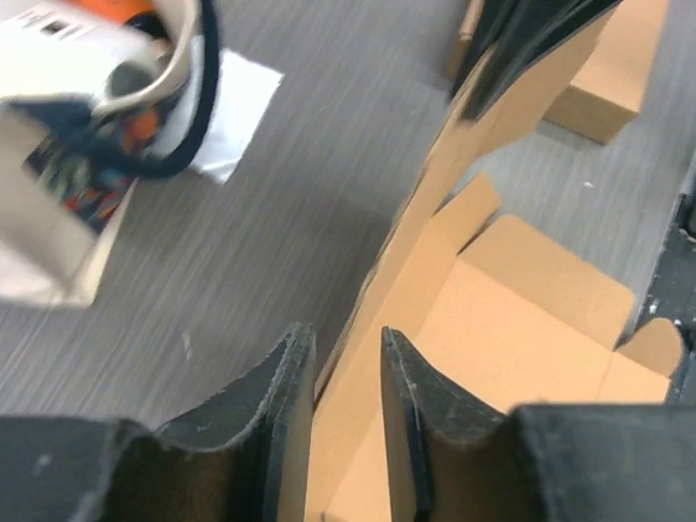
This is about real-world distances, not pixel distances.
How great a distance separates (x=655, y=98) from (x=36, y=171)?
0.589 m

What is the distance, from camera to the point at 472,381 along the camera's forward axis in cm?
43.3

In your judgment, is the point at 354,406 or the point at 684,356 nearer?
the point at 354,406

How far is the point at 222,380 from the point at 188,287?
0.283 feet

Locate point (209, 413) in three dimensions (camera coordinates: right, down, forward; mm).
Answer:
(-23, 25, 79)

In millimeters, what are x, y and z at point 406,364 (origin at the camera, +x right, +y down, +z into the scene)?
(13, 23, 106)

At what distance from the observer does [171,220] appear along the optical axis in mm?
440

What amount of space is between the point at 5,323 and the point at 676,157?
668 mm

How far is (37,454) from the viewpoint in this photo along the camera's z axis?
0.105 ft

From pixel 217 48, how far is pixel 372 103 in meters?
0.184

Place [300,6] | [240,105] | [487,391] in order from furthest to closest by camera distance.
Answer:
[300,6] > [240,105] > [487,391]

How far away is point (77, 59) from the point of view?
14.50 inches

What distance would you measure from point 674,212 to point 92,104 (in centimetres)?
53.4

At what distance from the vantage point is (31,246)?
1.046 ft

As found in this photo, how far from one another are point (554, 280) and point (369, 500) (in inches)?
10.40

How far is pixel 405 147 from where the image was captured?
0.481 m

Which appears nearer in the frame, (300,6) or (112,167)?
(112,167)

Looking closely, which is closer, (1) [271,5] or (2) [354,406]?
(2) [354,406]

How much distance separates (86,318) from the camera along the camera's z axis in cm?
41.4

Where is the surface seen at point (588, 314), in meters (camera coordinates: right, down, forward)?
(0.230, 0.052, 0.457)

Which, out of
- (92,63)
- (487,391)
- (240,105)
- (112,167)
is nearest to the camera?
(112,167)

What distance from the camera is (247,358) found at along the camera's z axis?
1.383ft

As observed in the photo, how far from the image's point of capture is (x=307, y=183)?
0.462 m
